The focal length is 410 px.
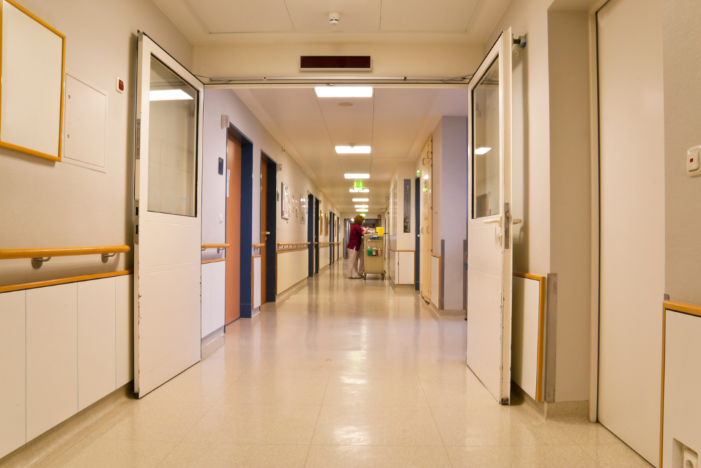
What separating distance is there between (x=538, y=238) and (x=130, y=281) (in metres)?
2.57

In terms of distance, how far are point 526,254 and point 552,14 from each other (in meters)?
1.44

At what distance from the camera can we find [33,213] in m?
1.91

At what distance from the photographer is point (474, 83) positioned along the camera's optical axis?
330cm

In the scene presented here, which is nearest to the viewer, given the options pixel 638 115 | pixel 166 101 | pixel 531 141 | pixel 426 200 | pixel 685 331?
pixel 685 331

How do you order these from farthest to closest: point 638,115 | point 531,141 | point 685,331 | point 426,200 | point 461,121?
point 426,200, point 461,121, point 531,141, point 638,115, point 685,331

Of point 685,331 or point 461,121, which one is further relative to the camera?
point 461,121

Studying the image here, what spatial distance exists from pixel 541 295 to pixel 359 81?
7.41ft

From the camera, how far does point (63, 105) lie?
2072mm

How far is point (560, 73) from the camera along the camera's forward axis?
235cm

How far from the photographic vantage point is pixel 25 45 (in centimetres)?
182

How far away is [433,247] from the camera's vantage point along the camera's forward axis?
6.46 m

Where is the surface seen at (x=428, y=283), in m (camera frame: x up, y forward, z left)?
(-0.85, 7.02, -1.34)

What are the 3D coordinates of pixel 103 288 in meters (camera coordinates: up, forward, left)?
(-0.32, 2.35, 1.42)

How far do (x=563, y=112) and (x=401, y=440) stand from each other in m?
2.02

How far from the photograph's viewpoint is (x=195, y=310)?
3328mm

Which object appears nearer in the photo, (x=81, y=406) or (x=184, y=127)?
(x=81, y=406)

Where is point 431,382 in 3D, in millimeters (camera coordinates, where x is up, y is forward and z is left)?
(-1074, 2945, -587)

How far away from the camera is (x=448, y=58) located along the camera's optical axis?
3.53 m

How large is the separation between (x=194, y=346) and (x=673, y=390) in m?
3.12

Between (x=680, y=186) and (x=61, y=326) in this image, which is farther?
(x=61, y=326)

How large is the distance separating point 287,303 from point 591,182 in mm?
5173

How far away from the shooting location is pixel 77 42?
220 cm
